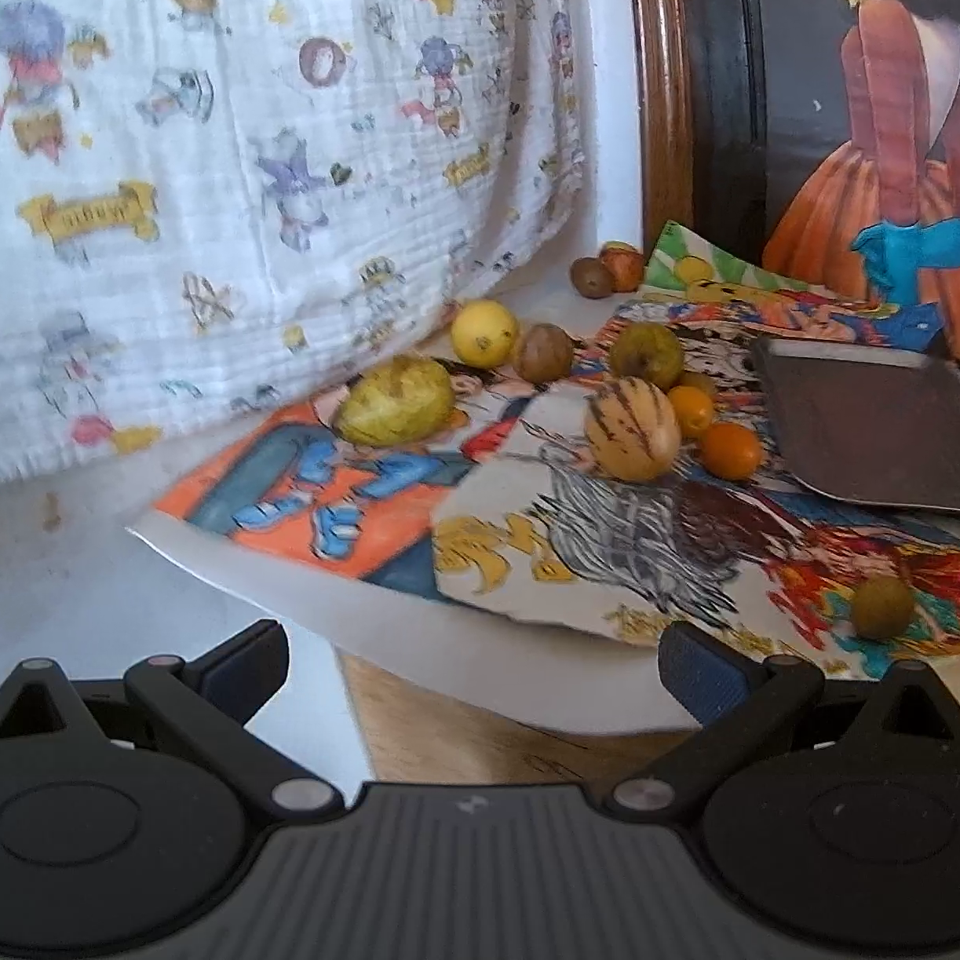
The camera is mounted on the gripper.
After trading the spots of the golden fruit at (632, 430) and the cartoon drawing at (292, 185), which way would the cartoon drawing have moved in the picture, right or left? right
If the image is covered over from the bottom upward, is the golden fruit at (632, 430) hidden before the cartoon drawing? yes
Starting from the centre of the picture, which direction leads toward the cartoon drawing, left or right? left
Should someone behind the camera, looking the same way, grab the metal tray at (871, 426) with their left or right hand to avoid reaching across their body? right
